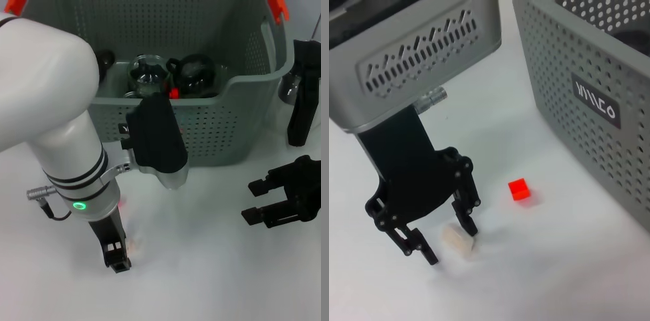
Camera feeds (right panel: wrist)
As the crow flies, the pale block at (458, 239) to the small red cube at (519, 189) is 0.072m.
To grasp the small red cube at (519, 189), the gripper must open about 0.016m.
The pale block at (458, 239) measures 0.020m across.
